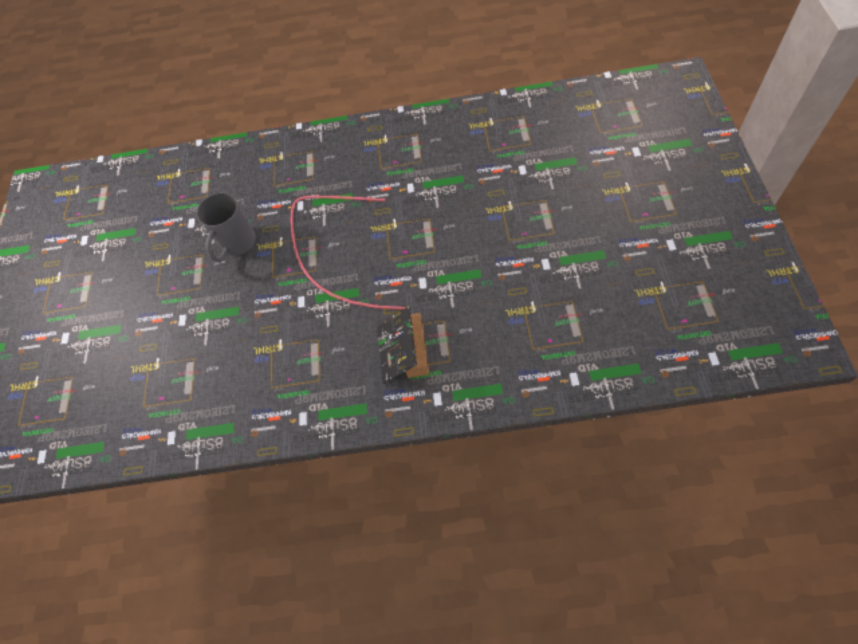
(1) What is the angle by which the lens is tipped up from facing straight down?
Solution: 28°.
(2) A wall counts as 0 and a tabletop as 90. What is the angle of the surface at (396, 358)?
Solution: 49°.
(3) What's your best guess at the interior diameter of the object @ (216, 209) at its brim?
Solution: 2.9 in.
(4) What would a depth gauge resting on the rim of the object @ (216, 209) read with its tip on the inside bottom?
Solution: 3.8 in.
